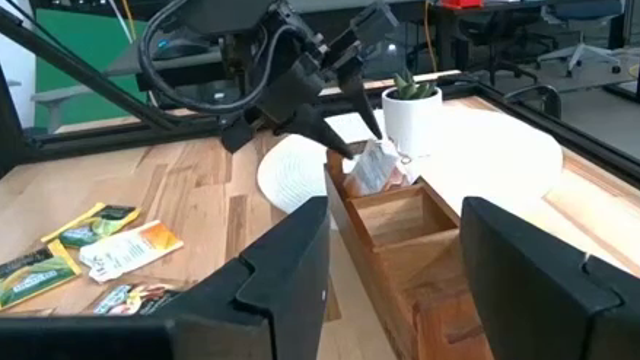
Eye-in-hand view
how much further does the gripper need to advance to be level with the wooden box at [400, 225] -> Around 25.8 centimeters to go.
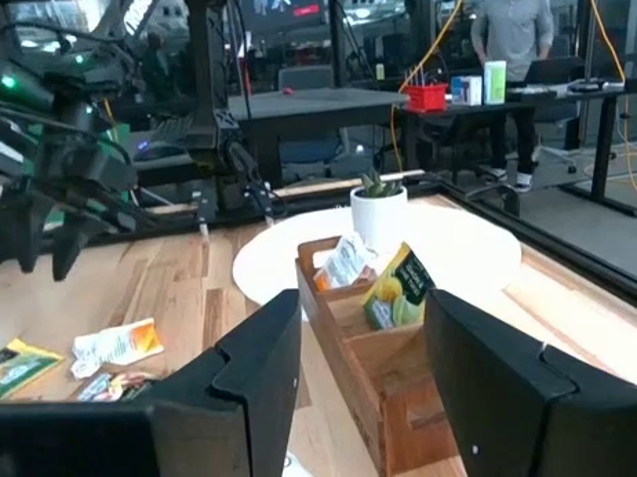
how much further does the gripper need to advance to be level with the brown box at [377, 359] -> Around 19.1 centimeters to go.
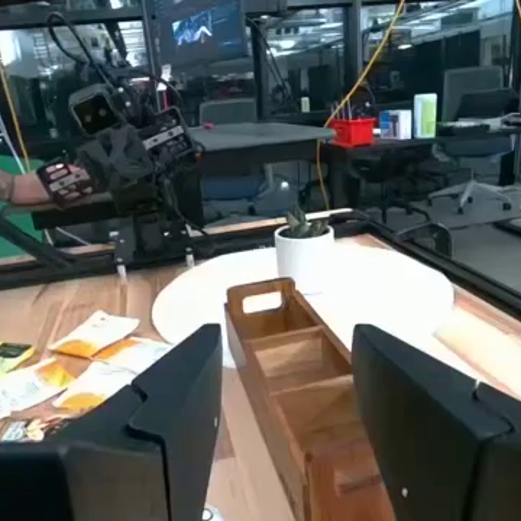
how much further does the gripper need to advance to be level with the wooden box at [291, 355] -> Around 25.8 centimeters to go.
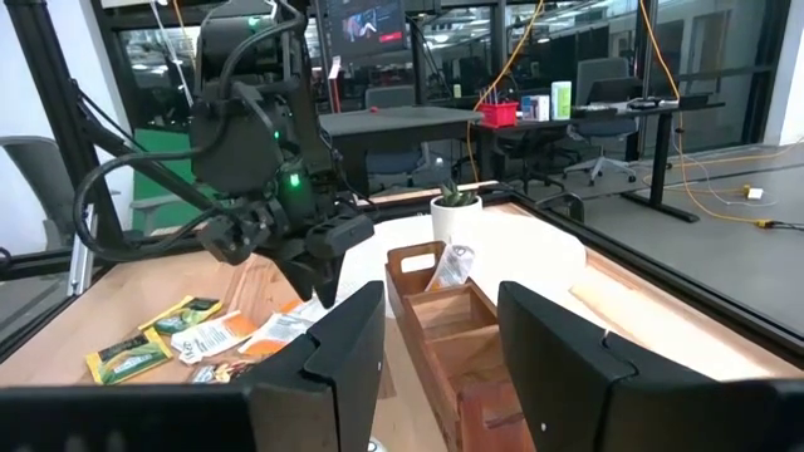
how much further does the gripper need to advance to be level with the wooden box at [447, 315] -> Around 25.6 centimeters to go.
